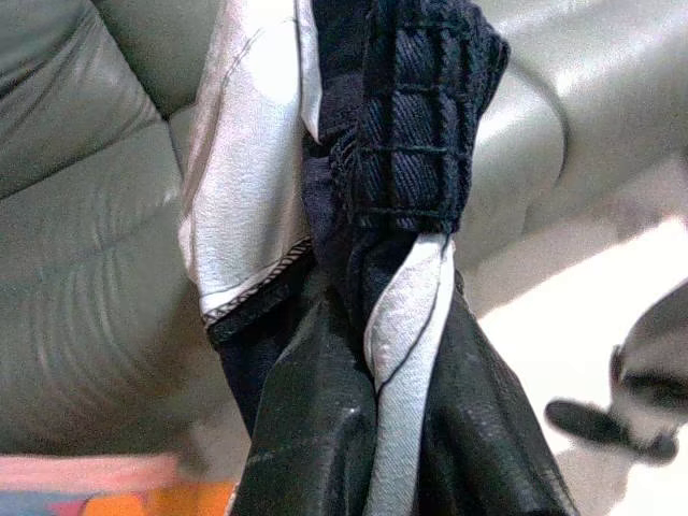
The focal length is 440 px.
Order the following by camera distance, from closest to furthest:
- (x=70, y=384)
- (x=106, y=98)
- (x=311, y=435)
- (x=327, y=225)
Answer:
(x=311, y=435) < (x=327, y=225) < (x=70, y=384) < (x=106, y=98)

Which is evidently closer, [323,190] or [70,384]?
[323,190]

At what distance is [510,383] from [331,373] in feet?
0.087

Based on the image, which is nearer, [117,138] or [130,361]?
[130,361]

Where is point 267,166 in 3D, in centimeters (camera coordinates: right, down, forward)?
(-1.8, -2.1, 9.9)

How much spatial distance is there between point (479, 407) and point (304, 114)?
68mm

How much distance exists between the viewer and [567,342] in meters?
0.820

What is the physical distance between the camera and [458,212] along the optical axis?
0.209 feet

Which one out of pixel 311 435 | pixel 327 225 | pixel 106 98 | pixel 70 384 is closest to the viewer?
pixel 311 435

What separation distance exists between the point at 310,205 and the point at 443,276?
0.128 ft

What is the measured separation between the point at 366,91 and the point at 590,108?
0.708m

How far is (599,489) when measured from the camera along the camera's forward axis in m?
0.684

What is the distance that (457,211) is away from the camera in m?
0.064

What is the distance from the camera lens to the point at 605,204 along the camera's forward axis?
95.5 centimetres

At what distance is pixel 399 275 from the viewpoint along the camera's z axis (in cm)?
6.1

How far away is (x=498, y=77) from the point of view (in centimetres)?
7.4

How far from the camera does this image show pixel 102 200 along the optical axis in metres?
0.704

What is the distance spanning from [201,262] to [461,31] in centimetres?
7.6

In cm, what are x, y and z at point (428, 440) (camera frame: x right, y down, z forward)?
(1.1, 2.5, 5.9)

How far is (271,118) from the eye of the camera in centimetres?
9.6

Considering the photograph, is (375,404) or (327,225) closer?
(375,404)

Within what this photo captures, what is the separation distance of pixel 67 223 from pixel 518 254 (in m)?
0.853

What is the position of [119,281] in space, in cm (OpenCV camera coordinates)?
(-30.0, 3.2, 57.8)
